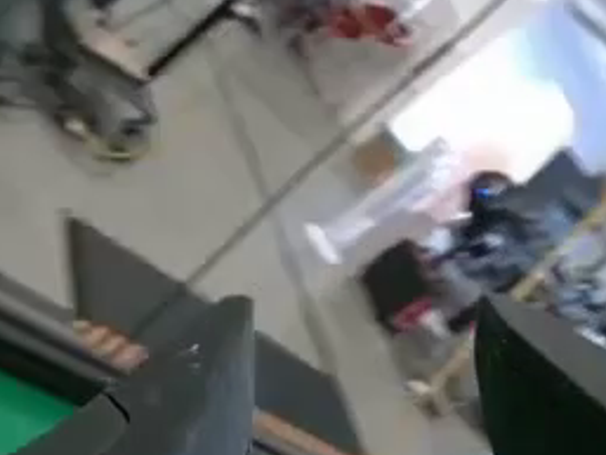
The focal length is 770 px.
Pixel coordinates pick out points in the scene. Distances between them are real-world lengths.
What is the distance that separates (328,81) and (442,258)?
1.134 m

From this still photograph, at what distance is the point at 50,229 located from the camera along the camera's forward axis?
2064 millimetres

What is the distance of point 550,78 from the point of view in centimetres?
398.2

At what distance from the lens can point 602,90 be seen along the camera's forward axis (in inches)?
156.00

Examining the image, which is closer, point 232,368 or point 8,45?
point 232,368

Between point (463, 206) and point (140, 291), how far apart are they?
2.306 metres

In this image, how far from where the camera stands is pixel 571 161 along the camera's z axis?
4004 mm

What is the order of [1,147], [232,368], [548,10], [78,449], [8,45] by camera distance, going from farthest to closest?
[548,10] → [8,45] → [1,147] → [232,368] → [78,449]

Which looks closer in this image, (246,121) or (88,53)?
(88,53)

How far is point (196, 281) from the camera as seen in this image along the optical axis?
2.643 metres

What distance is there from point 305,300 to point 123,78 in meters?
1.327

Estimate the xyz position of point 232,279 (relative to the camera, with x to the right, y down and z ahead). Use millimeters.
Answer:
(-272, 196, 2926)

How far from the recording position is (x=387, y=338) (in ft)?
13.616

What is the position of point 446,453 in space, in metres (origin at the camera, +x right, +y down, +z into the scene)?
(0.703, 1.109, 3.794)

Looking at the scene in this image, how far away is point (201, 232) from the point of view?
2952 mm

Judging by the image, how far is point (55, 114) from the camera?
2503 millimetres

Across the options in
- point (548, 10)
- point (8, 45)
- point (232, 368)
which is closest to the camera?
point (232, 368)

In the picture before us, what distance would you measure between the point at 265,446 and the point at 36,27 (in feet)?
8.131

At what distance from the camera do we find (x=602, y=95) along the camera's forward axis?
3.966m

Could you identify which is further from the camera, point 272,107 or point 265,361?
point 272,107

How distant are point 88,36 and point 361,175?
1.964 meters

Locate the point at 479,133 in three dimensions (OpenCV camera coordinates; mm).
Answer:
(933, -501, 4057)

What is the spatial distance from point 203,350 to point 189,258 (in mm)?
2646
